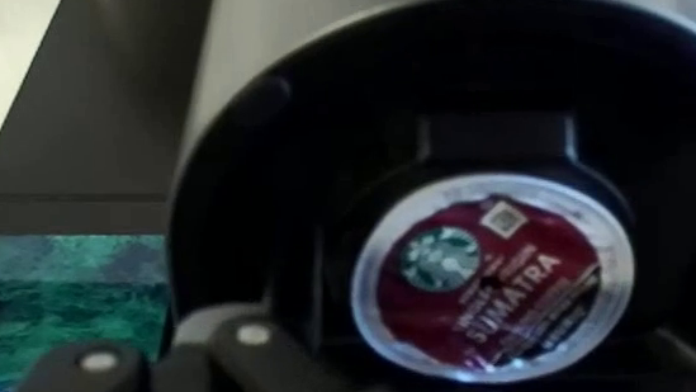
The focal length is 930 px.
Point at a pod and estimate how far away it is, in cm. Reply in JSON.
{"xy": [493, 278], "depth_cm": 17.1}
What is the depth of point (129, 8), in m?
0.37
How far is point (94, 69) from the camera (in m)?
0.34
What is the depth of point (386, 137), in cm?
16.0
